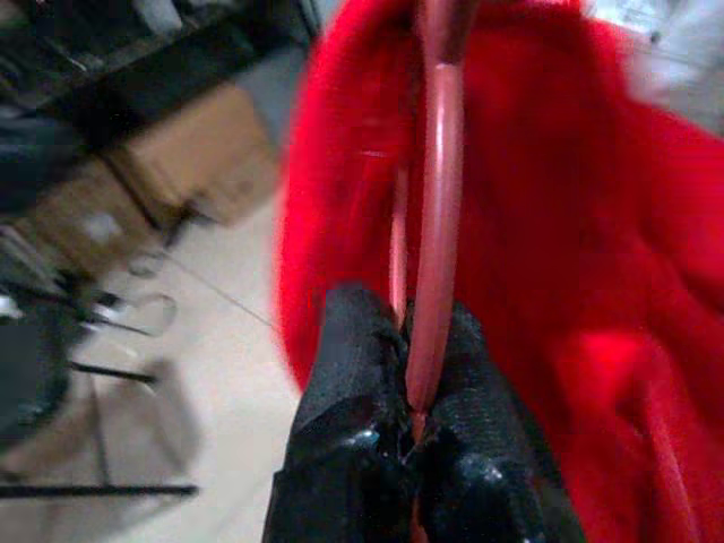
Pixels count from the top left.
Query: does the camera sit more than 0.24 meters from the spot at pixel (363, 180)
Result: no
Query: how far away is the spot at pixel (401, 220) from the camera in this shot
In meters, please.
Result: The spot at pixel (401, 220) sits about 0.113 meters away.
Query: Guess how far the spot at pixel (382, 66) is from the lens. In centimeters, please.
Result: The camera is 10.5 centimeters from the spot at pixel (382, 66).
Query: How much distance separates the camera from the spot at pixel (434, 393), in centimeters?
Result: 6.3 centimeters, roughly.
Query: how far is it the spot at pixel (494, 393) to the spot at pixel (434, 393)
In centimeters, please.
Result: That's roughly 0.8 centimeters.
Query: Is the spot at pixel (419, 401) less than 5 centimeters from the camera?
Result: no
